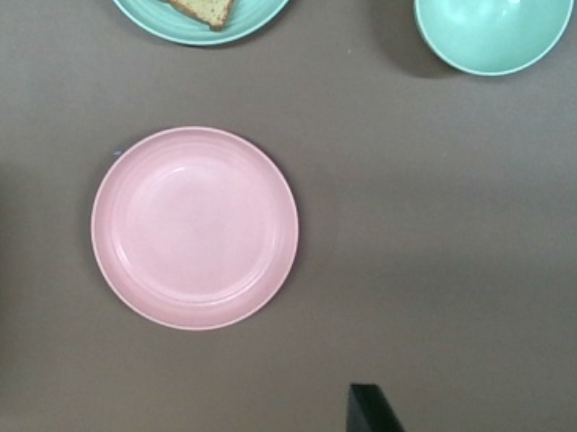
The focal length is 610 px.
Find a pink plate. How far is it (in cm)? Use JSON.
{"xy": [194, 227], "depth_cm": 60.7}
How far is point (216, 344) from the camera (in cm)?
62.5
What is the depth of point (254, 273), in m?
0.608
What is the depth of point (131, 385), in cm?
63.3
